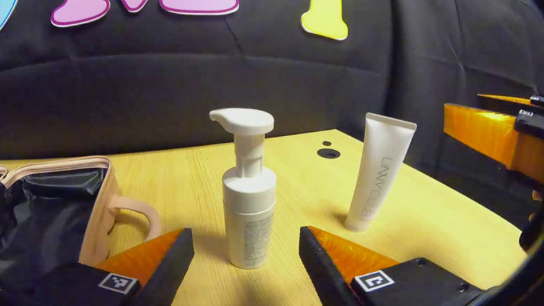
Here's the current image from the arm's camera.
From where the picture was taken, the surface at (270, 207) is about 16.5 cm away.
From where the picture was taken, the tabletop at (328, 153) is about 50.0 cm away.
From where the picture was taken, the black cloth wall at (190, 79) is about 38.5 cm away.
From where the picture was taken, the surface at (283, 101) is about 51.0 cm away.
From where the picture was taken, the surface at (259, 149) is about 14.4 cm away.
